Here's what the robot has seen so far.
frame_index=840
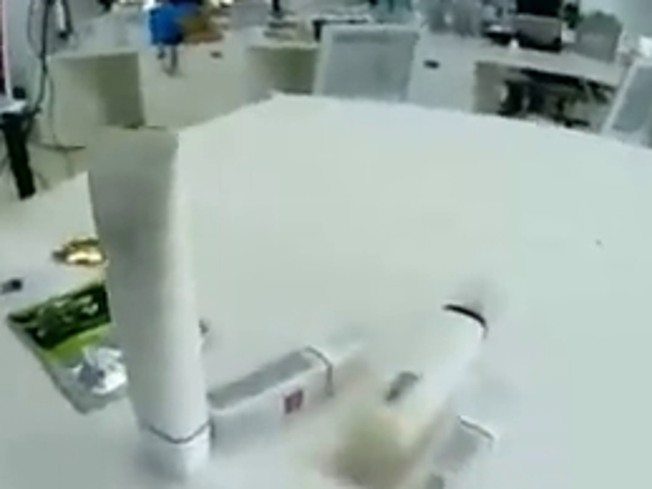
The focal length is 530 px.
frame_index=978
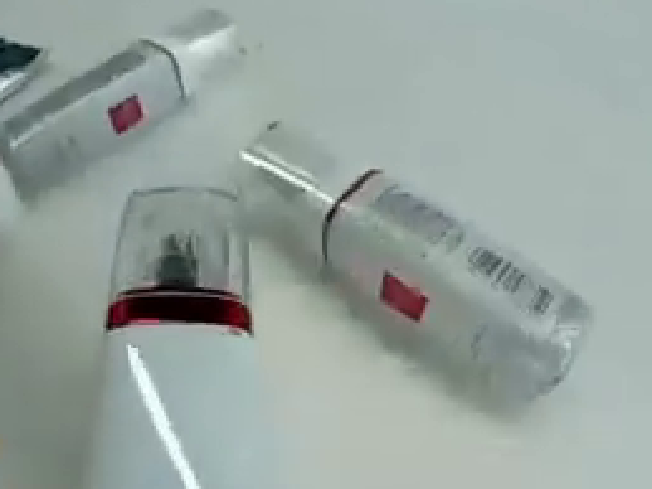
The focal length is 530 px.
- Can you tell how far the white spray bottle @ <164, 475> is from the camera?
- 9.0 cm
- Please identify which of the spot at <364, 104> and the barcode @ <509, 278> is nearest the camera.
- The barcode @ <509, 278>
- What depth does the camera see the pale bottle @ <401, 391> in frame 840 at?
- 28.1 cm
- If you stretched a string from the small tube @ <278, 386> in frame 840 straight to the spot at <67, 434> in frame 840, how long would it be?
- 13.6 cm
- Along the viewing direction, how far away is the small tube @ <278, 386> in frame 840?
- 30.0 cm
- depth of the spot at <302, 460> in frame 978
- 14.1 cm
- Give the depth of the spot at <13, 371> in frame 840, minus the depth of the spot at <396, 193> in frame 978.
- 17.3 cm
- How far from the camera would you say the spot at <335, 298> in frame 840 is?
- 44.2 cm
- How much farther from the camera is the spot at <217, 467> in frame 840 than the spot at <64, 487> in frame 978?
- 14.8 cm
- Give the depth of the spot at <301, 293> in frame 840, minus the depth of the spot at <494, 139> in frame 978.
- 22.3 cm
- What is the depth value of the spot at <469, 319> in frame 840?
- 35.1 cm
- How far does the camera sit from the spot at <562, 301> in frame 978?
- 14.1 cm
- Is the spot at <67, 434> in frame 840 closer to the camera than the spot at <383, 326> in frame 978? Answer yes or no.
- No
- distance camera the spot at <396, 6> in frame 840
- 587.0 cm
